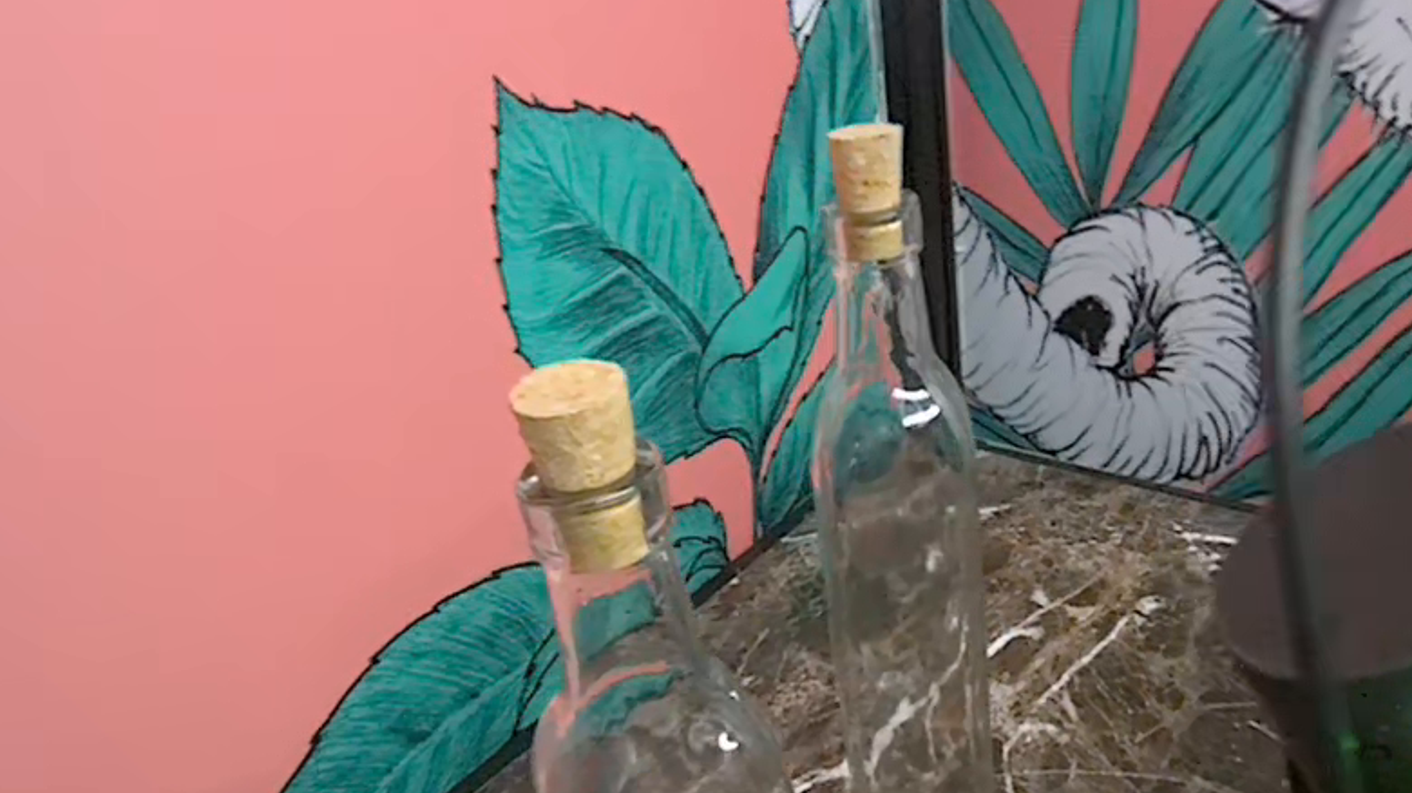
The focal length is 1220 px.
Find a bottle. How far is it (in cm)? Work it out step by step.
Pixel: (895, 422)
Edge pixels: (816, 507), (975, 497)
Span in pixels = √((975 - 816)² + (507 - 497)²) = 159 px
True span ≈ 5.3 cm
Depth = focal length · true span / span in pixels = 1220 · 5.3 / 159 = 40.7 cm
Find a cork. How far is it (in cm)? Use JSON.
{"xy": [869, 142], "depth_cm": 35.7}
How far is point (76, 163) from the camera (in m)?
0.419
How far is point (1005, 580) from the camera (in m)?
0.667
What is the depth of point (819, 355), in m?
0.786
